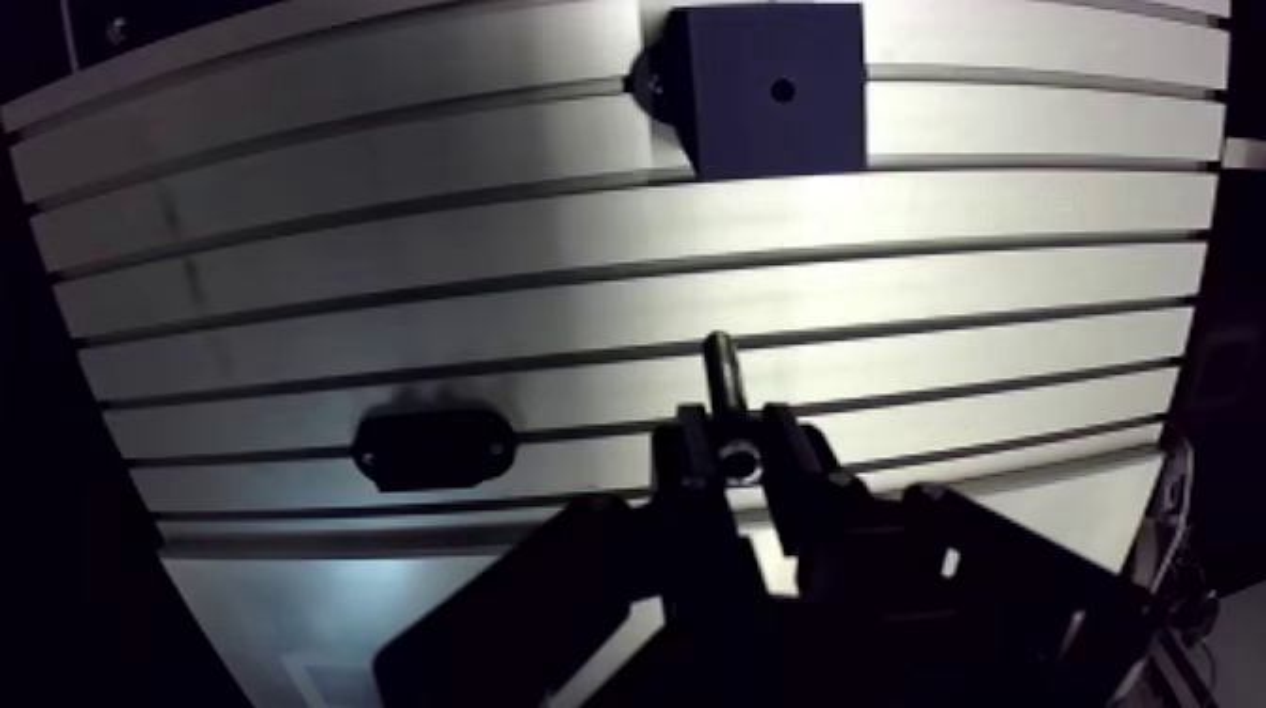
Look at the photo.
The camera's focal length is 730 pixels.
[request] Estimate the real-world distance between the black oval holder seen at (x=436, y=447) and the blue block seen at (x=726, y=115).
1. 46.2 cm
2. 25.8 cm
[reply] 2
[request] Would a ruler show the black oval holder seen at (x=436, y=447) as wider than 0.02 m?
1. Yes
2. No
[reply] 1
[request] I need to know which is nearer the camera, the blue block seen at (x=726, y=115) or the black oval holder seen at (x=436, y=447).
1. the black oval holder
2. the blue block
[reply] 2
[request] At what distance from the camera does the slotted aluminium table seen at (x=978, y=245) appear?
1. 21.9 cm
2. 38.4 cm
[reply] 2
